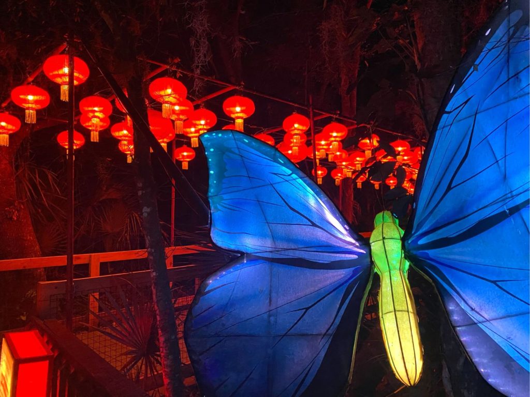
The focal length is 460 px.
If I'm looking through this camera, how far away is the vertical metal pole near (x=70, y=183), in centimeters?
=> 423.2
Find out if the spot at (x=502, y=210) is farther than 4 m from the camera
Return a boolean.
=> false
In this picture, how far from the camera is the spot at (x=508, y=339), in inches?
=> 73.8
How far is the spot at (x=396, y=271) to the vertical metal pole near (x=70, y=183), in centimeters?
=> 325.8
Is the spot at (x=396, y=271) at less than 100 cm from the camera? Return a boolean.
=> false
